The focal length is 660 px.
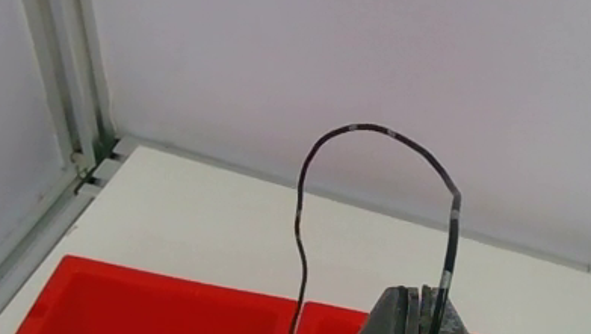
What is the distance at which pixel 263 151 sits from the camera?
52.3cm

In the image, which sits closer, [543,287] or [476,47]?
[476,47]

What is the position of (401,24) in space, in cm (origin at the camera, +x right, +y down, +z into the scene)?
(6.7, -8.9, 41.5)

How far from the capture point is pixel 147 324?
355 millimetres

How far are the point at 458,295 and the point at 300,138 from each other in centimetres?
16.6

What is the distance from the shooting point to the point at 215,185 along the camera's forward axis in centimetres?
50.6

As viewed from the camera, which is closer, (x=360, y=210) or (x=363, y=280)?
(x=363, y=280)

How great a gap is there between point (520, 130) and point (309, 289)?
178mm

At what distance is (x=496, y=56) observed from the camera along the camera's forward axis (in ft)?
1.322

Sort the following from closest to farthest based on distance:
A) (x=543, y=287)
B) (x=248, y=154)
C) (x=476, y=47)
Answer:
(x=476, y=47) < (x=543, y=287) < (x=248, y=154)

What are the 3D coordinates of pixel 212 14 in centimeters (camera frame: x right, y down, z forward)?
(-5.2, -9.9, 46.0)

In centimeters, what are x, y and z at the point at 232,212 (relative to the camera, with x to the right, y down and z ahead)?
(-4.3, 3.3, 48.8)

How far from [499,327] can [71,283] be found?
0.844 ft

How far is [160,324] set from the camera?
0.353 m

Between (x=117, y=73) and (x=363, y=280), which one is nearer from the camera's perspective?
(x=363, y=280)

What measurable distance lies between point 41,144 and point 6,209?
54 mm

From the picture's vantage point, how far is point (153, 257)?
45.3 cm

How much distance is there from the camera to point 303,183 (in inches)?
19.47

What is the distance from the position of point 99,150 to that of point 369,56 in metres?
0.239

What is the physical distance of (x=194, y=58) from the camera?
1.603ft

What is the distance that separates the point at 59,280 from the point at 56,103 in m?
0.223

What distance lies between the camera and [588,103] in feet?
1.308

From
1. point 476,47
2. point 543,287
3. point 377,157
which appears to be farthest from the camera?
point 377,157
